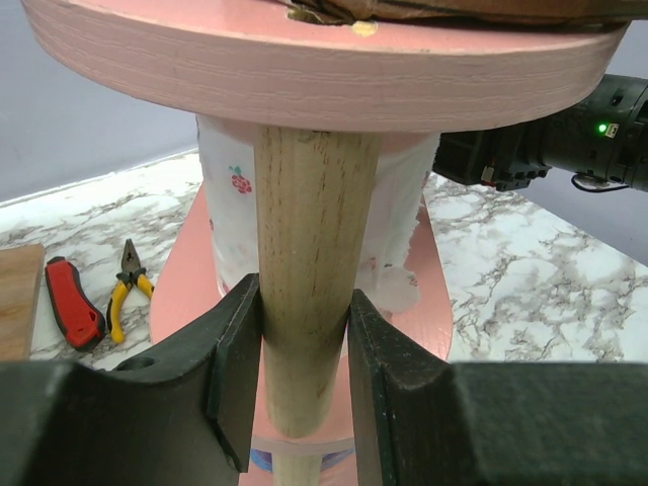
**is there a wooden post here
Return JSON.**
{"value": true}

